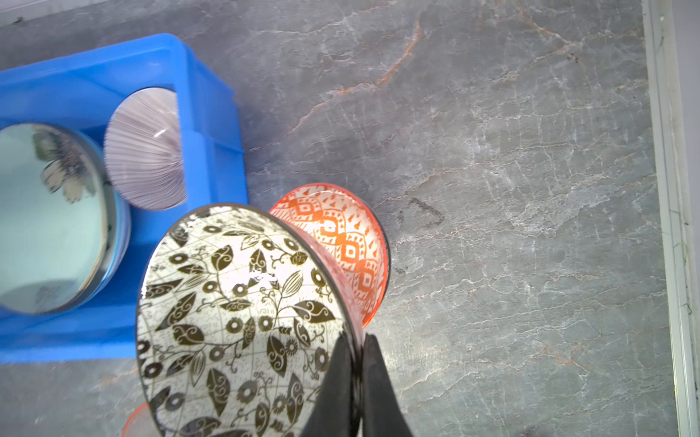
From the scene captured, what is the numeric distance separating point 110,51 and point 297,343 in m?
0.269

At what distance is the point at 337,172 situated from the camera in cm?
28.3

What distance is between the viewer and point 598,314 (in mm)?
255

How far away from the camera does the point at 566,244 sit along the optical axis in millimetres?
257

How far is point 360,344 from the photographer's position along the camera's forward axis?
8.4cm

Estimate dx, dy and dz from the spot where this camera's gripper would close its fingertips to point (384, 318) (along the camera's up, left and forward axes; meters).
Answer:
(-0.064, -0.036, 0.186)

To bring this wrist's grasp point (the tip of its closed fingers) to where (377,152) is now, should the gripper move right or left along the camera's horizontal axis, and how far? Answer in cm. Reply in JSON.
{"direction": "right", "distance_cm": 2.8}

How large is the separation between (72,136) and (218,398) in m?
0.318

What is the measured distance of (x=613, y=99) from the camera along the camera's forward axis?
24.9 cm

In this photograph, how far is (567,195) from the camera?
10.07 inches

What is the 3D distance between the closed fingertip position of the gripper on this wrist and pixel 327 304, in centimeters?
4.4

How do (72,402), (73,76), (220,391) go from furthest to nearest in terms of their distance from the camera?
1. (72,402)
2. (73,76)
3. (220,391)

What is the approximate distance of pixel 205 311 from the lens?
0.453 feet

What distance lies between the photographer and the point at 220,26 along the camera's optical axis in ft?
0.974

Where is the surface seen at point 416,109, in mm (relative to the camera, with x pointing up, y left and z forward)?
(104, -69, 271)

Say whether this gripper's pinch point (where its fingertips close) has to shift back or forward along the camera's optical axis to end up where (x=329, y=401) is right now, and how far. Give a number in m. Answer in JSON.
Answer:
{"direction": "back", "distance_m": 0.031}

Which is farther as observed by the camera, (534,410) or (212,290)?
(534,410)

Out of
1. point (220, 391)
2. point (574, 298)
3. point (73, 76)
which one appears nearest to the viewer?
point (220, 391)

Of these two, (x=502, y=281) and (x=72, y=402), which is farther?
(x=72, y=402)

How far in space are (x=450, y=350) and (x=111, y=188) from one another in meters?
0.405

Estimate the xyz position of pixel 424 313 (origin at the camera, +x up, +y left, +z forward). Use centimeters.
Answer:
(-10.8, -7.8, 27.4)

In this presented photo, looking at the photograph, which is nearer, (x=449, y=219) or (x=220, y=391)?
(x=220, y=391)

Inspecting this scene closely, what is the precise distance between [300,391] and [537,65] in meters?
0.346

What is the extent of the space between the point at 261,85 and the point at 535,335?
403mm

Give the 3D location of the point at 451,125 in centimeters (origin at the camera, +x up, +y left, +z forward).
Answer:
(8.6, -10.6, 26.7)

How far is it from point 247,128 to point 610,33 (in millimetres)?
399

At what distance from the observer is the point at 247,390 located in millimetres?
139
